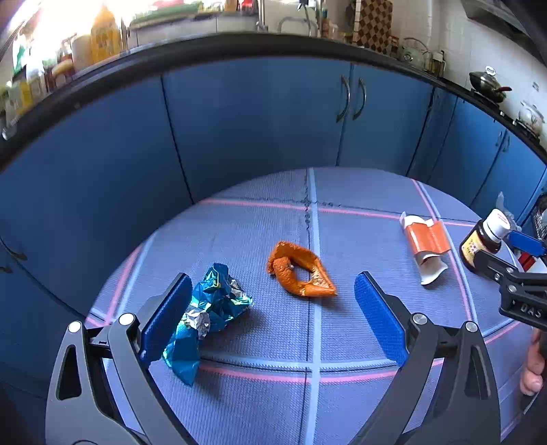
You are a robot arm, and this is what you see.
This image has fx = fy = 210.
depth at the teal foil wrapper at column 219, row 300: 12.7 centimeters.
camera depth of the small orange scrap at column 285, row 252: 16.1 centimeters.
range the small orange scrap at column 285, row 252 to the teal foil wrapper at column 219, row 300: 6.2 centimeters.
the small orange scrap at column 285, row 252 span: 5.5 centimeters.
